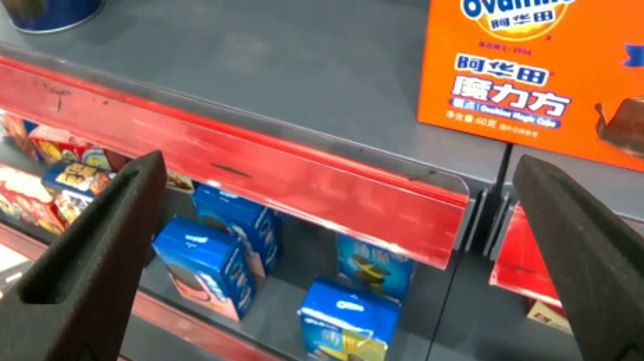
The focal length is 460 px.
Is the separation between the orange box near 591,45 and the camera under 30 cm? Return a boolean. true
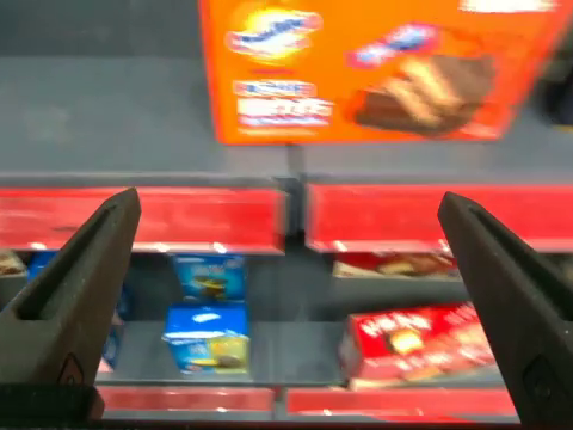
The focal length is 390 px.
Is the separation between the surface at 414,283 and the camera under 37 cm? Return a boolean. false
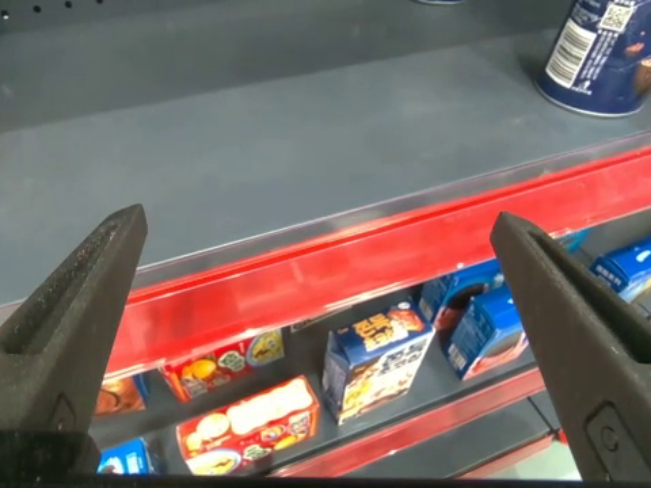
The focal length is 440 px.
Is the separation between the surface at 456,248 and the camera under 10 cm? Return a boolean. false
